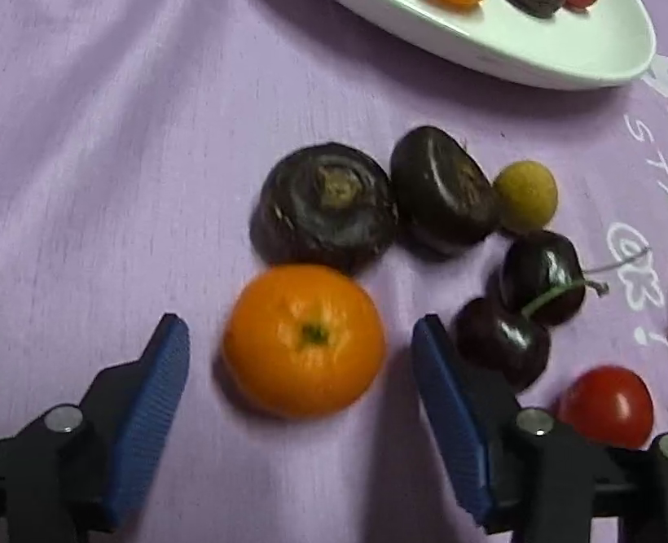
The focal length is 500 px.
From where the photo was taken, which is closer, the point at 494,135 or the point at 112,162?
the point at 112,162

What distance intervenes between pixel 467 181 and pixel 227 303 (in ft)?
0.251

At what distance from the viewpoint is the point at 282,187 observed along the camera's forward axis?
0.427ft

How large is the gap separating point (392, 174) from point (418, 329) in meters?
0.049

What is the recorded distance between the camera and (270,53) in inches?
6.94

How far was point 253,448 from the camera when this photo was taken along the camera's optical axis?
0.386ft

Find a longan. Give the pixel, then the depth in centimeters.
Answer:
[526, 191], 15.4 centimeters

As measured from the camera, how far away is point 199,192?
0.463 feet

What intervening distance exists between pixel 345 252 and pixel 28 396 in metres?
0.089

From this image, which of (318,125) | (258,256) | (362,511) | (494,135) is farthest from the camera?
(494,135)

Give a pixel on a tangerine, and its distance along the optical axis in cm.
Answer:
[303,341], 10.6 cm

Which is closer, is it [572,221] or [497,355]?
[497,355]

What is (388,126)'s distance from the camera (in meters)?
0.177

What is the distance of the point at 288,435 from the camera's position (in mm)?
122

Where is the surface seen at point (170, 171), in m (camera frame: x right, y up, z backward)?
(-0.048, 0.029, -0.140)

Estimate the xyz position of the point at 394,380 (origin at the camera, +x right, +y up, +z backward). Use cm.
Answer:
(1.7, -3.0, -13.5)

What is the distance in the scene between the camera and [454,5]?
21.3 cm

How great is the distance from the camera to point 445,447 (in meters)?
0.097

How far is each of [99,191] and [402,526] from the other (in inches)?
4.82

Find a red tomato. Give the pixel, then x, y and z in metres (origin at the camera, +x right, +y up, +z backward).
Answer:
(606, 405), at (0.076, -0.040, -0.123)
